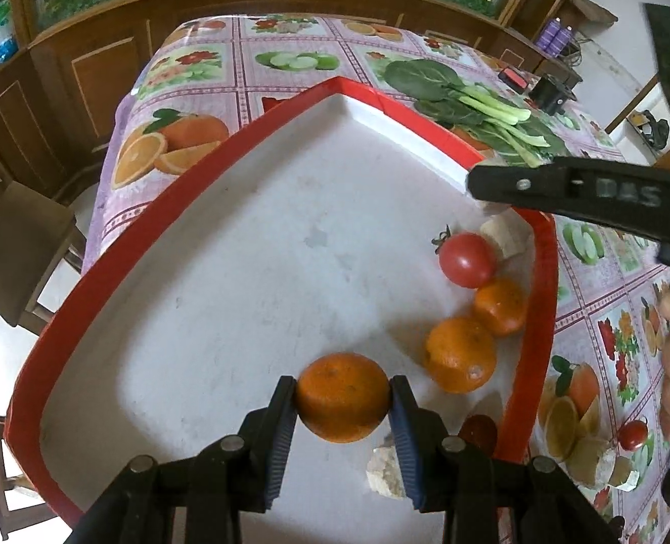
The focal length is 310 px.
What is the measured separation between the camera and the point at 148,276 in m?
0.13

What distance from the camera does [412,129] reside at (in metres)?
0.21

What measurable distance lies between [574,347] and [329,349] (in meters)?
0.19

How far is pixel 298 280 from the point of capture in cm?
14.9

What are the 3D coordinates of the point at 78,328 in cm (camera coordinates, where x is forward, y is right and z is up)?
(9.7, -11.0, -2.1)

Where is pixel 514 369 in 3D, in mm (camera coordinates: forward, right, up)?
(156, 107, -56)

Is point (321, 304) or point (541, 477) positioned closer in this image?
point (541, 477)

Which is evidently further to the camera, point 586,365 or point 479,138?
point 479,138

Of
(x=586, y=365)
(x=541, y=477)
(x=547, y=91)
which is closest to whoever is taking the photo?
(x=541, y=477)

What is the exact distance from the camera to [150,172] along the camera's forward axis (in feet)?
0.53

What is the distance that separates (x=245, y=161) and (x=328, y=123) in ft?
0.26

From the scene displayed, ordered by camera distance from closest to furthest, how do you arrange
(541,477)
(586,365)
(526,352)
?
(541,477) < (526,352) < (586,365)

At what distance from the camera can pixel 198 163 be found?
13.4cm

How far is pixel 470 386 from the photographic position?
12.2 cm

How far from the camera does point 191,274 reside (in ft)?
0.45

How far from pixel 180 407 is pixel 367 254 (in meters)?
0.12

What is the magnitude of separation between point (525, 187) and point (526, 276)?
10.4cm

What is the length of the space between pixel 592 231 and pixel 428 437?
12.88 inches

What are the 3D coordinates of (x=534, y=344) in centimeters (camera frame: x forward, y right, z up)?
(14.8, 11.4, -3.9)

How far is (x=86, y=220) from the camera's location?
909mm

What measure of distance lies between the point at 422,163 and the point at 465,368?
0.517ft

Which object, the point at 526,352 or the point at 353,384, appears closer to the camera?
the point at 353,384

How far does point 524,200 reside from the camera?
0.12m
